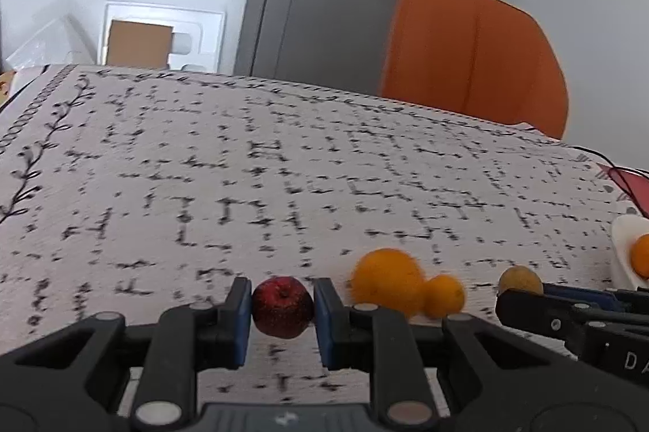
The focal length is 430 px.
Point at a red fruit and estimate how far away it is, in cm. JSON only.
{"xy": [281, 302], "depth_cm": 13.2}
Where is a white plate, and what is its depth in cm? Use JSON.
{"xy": [629, 227], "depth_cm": 29.0}
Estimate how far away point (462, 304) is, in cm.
20.7
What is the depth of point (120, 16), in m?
1.430
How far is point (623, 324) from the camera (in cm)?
11.3
